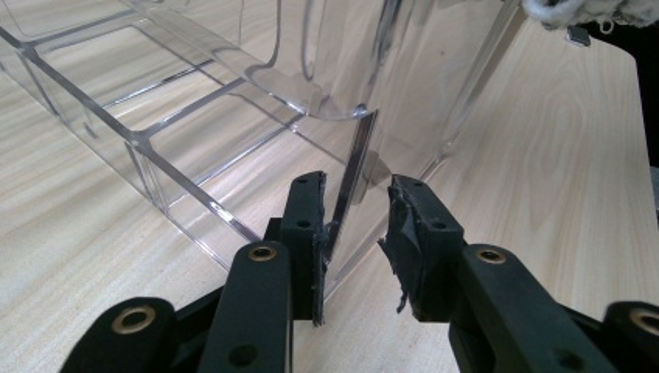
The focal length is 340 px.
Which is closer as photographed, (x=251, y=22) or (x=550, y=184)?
(x=550, y=184)

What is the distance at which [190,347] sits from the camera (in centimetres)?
6.0

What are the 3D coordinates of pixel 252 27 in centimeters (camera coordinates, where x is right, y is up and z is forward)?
(-6.2, 12.9, 27.2)

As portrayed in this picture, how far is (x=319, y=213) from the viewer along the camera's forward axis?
3.34 inches

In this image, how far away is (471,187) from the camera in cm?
19.2

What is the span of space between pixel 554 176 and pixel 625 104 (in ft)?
0.496

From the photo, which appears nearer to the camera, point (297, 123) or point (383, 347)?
point (383, 347)

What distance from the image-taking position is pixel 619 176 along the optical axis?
221 mm

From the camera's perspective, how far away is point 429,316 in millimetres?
80

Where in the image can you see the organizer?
(193, 131)

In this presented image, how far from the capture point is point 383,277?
147 mm

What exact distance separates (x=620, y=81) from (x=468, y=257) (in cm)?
36.7

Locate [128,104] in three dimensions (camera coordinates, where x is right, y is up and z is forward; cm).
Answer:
(-11.5, 4.7, 19.1)

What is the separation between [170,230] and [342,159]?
3.73 inches

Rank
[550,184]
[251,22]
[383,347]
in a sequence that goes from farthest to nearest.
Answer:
[251,22], [550,184], [383,347]

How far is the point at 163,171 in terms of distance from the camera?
0.164 m

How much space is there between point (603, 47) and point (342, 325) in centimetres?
43.0

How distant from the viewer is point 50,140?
0.544 ft
